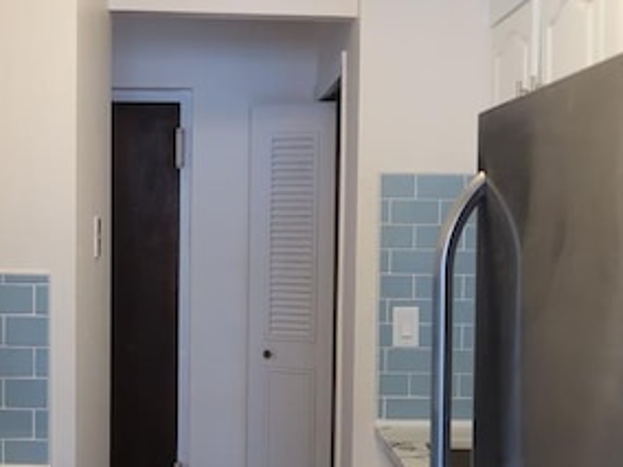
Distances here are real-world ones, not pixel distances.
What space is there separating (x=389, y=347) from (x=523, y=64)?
89 centimetres

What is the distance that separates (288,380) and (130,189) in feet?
3.57

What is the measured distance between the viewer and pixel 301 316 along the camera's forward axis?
376 cm

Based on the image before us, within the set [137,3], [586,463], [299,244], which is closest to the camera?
[586,463]

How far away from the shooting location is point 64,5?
6.84ft

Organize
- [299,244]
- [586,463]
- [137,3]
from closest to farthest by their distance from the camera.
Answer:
1. [586,463]
2. [137,3]
3. [299,244]

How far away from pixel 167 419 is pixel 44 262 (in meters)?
1.98

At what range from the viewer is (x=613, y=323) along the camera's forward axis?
87cm

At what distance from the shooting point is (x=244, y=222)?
3890 mm

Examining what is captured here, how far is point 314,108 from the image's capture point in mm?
3723

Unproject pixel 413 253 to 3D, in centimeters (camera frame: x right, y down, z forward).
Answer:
(30, 6, 269)

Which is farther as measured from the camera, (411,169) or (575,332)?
(411,169)

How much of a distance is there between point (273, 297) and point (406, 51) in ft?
4.74

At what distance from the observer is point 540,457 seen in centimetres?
103

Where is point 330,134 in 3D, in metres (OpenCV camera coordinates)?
(0.07, -0.40, 3.72)

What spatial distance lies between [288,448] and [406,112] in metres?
1.70

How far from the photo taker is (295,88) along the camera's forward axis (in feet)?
12.8

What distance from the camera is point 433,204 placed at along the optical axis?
2.70m

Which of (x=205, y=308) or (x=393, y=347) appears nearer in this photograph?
(x=393, y=347)

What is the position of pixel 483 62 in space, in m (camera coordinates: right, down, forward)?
(0.50, -0.50, 2.71)

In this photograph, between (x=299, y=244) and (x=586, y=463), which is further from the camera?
(x=299, y=244)

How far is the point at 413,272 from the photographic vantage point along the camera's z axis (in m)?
2.68

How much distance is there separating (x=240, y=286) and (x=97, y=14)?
1.71 metres
